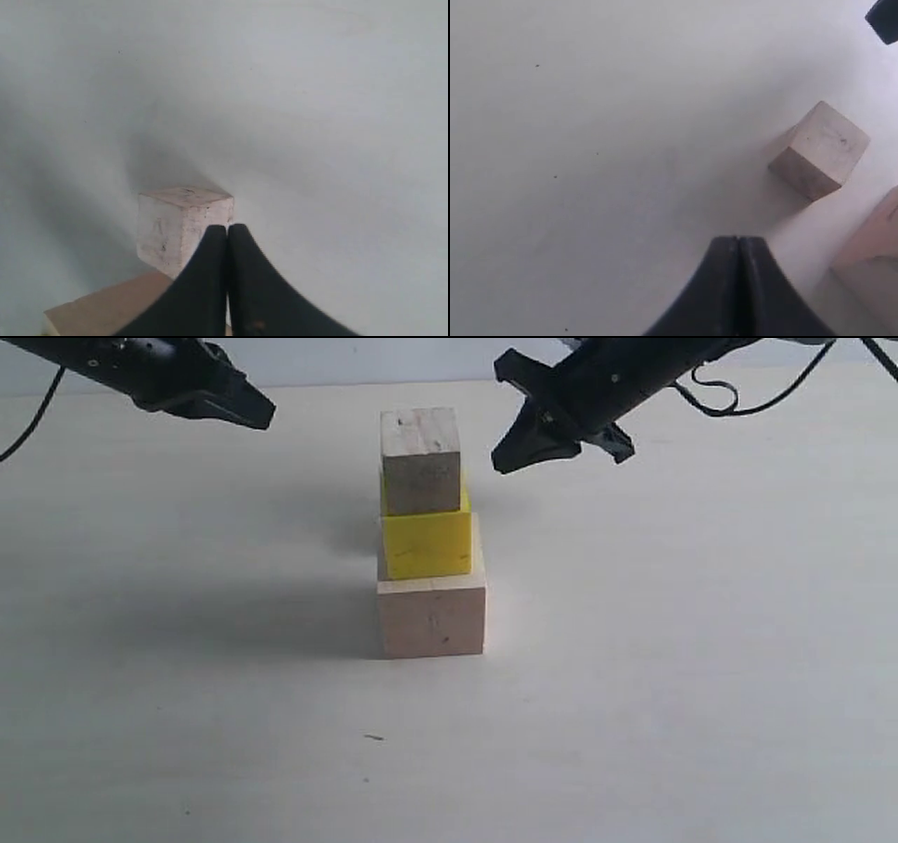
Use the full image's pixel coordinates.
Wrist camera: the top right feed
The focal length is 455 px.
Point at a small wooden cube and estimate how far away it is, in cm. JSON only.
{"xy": [819, 161], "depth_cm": 26.1}
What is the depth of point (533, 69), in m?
0.272
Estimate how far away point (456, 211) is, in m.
0.234
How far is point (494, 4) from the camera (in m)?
0.280
